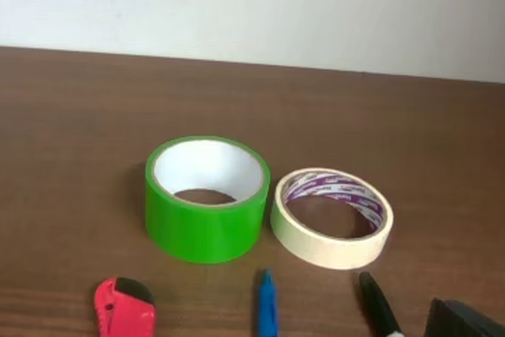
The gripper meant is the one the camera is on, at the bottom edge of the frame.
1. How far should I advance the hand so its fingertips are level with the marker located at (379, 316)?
15.0 cm
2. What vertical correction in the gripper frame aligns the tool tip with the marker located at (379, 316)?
down: 14.4 cm
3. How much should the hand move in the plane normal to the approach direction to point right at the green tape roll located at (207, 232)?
left: 0.4 cm, down: 10.4 cm
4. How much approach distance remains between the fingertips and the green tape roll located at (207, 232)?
18.4 cm
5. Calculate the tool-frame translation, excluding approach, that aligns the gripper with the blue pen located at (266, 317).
right: 3.3 cm, down: 13.6 cm
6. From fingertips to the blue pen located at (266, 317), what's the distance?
19.9 cm
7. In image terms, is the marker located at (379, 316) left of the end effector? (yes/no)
no
